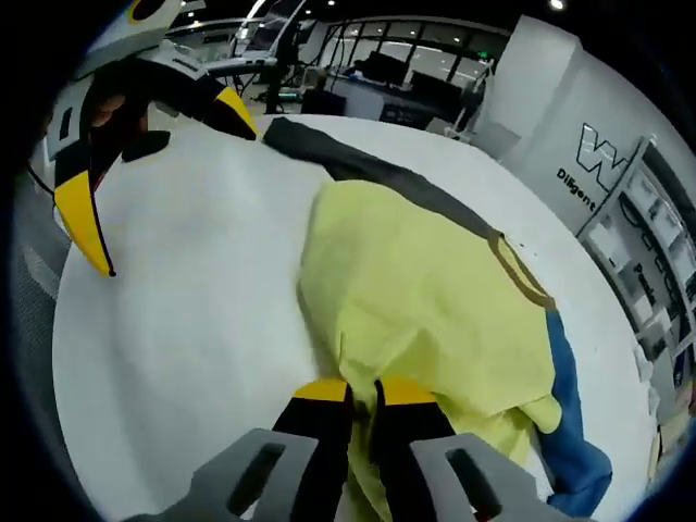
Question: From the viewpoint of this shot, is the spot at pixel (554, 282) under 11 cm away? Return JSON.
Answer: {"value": false}

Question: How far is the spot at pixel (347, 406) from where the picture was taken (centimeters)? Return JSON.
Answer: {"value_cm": 8.2}

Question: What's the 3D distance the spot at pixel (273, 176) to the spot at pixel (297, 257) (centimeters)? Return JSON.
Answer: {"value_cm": 12.4}

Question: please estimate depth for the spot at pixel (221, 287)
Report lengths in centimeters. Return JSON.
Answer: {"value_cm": 13.2}

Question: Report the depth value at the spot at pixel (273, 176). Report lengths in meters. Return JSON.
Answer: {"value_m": 0.227}

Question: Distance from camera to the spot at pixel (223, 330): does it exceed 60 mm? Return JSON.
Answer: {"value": true}

